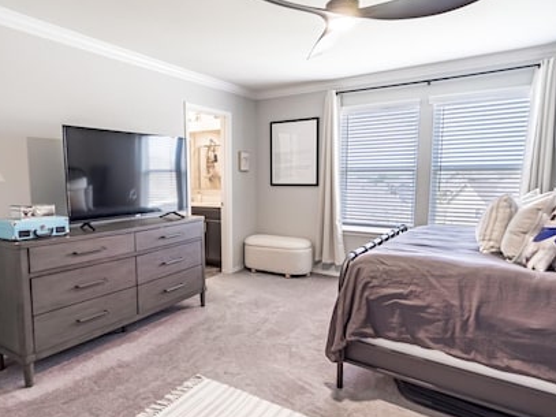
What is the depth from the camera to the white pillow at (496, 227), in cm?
216.0
